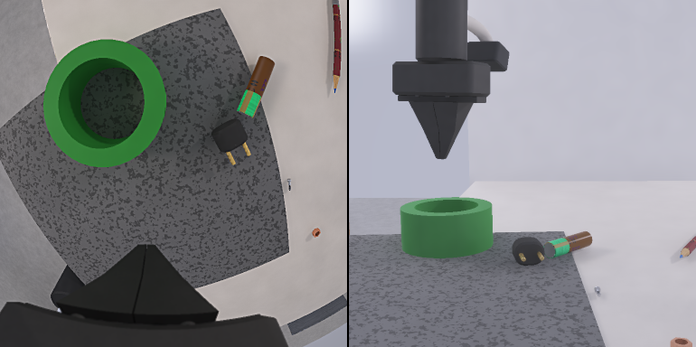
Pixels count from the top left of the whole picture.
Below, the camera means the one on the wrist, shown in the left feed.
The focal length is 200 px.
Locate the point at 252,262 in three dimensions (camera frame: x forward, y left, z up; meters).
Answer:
(0.268, -0.121, -0.134)

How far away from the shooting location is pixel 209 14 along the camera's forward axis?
0.161 m

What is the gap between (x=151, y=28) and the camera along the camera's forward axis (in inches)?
6.64

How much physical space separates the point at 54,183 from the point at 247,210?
24.4 cm

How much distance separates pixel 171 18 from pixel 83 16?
9.8 centimetres

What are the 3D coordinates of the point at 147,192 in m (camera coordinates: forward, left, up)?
(0.226, 0.029, -0.021)

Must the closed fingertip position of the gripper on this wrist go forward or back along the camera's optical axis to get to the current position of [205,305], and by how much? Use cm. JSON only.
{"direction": "back", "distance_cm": 5.4}

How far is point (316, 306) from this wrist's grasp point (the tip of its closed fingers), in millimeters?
553

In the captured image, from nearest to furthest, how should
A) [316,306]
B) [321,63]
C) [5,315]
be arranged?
1. [5,315]
2. [321,63]
3. [316,306]

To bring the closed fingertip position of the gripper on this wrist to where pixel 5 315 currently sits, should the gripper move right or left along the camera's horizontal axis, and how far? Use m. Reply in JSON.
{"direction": "left", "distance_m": 0.035}

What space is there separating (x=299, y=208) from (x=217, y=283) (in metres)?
0.171

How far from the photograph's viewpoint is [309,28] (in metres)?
0.162

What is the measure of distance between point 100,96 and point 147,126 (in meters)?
0.078

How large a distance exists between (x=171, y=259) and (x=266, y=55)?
0.281 m

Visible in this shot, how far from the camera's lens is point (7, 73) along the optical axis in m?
0.827

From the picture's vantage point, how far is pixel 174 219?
238mm

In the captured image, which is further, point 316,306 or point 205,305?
point 316,306

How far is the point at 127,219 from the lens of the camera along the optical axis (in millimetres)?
237

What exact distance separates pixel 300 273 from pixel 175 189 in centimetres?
29.6

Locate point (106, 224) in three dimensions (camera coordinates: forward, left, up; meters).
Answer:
(0.240, 0.085, -0.065)

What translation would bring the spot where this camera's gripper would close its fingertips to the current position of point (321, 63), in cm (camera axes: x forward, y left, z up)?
(6.5, -20.2, 18.0)

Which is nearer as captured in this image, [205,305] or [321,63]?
[205,305]

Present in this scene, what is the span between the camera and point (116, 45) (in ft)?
0.432

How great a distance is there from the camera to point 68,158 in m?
0.210

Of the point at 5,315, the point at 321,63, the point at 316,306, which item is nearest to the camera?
the point at 5,315

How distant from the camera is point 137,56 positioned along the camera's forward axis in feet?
0.445
